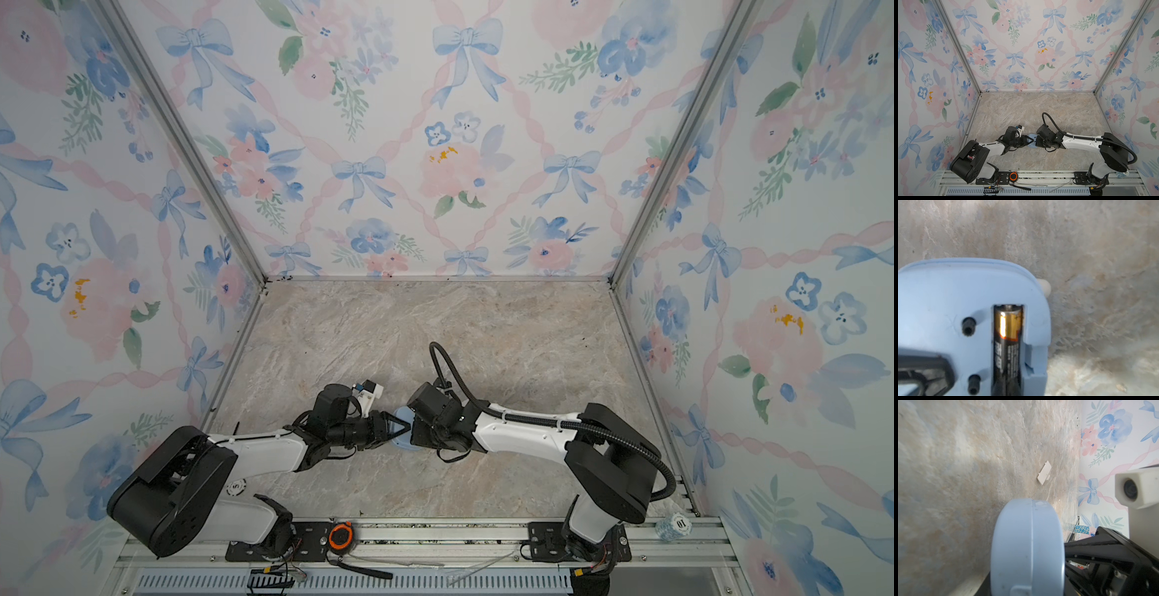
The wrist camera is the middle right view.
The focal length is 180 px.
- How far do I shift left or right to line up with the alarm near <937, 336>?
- Left by 0.035 m
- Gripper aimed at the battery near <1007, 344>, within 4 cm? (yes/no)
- Yes
